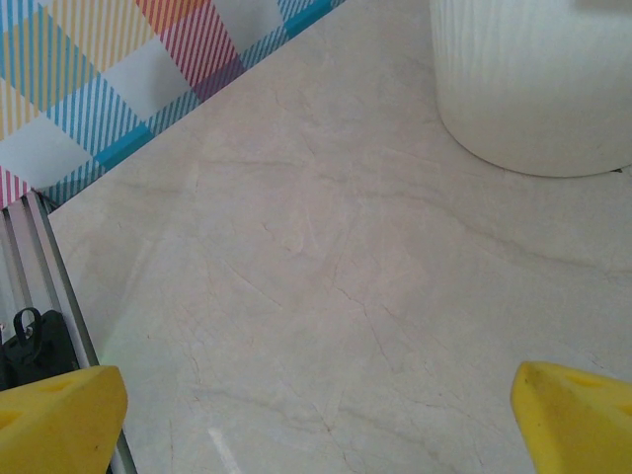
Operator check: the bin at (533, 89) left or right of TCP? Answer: right
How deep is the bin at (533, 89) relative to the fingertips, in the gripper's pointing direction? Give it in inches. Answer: 9.3
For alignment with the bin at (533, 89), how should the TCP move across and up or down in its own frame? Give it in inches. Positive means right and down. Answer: [6.4, -1.8]
